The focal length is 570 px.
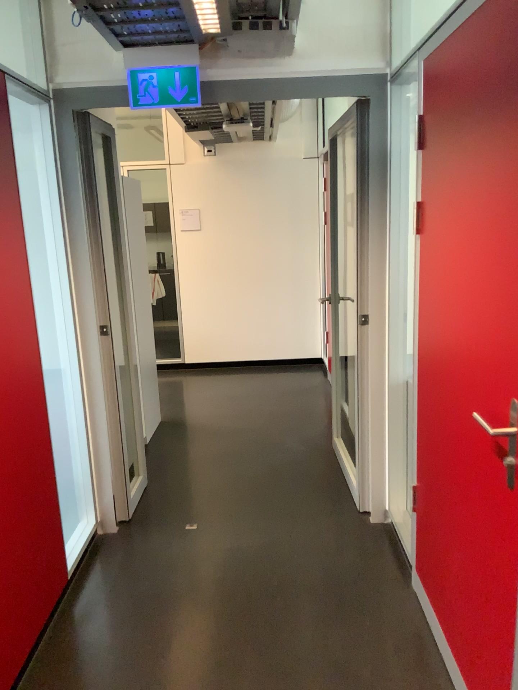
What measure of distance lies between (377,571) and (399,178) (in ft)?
5.82

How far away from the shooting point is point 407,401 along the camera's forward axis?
2617mm

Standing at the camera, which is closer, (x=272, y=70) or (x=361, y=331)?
(x=272, y=70)

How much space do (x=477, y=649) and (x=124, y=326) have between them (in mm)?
2590

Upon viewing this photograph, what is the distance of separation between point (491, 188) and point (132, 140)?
3.57m

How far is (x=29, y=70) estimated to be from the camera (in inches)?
96.0

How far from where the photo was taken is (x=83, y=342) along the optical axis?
2.79 m

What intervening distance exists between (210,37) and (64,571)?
2.38m

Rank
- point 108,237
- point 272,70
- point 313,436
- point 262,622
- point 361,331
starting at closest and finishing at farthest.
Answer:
point 262,622, point 272,70, point 108,237, point 361,331, point 313,436

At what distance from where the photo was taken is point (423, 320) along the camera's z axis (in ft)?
6.95

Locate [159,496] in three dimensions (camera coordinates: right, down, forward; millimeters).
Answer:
(-583, 938, 3361)

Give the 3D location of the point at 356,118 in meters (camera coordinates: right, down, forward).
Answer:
(0.46, -1.03, 2.69)

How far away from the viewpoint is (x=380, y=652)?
208 cm

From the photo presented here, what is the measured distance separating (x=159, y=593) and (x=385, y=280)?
1.75 metres

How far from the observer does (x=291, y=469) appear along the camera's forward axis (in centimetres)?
364

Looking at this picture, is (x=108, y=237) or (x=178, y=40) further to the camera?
(x=108, y=237)

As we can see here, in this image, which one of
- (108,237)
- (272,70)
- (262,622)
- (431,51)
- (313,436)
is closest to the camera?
(431,51)

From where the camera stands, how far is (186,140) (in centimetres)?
473

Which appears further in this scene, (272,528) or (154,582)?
(272,528)

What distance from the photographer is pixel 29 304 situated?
2.20m

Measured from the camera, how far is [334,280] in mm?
4176

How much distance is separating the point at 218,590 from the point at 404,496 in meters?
0.98

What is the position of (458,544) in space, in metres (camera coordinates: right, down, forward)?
(0.63, 0.65, 1.80)
